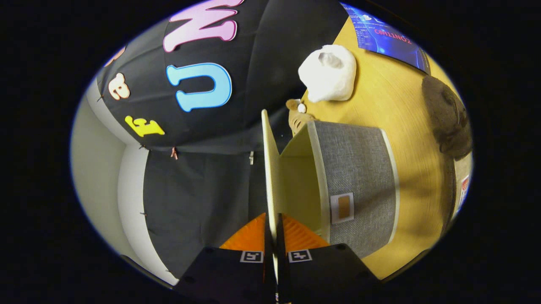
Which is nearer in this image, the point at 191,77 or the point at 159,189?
the point at 191,77

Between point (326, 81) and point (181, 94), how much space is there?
2.224 ft

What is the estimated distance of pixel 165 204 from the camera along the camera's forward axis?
80.4 cm

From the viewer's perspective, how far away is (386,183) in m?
0.152

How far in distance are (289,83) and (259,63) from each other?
0.178m

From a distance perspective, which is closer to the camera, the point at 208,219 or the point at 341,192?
the point at 341,192

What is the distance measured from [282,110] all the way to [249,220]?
33.69 inches

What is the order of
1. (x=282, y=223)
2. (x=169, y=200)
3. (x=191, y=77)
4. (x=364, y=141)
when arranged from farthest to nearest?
1. (x=169, y=200)
2. (x=191, y=77)
3. (x=364, y=141)
4. (x=282, y=223)

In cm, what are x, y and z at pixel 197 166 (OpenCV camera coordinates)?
(-60.6, 7.8, 98.4)

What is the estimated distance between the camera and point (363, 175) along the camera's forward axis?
15.1 centimetres

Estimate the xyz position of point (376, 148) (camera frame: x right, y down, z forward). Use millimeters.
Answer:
(158, -16, 172)

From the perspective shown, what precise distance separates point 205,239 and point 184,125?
95.0 centimetres

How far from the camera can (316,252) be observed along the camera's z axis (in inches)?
2.37

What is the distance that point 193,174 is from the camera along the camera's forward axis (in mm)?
954

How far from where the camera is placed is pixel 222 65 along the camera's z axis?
1.348 ft

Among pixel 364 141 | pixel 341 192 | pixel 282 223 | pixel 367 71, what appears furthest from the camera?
pixel 367 71

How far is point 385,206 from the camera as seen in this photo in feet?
0.456

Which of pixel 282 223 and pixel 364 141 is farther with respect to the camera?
pixel 364 141

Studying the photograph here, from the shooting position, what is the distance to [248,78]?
501 mm

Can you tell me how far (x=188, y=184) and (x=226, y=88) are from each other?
84.0 centimetres

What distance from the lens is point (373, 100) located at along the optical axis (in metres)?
0.217

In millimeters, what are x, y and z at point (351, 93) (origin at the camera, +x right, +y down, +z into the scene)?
(182, -173, 255)

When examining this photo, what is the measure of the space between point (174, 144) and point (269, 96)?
0.954 meters
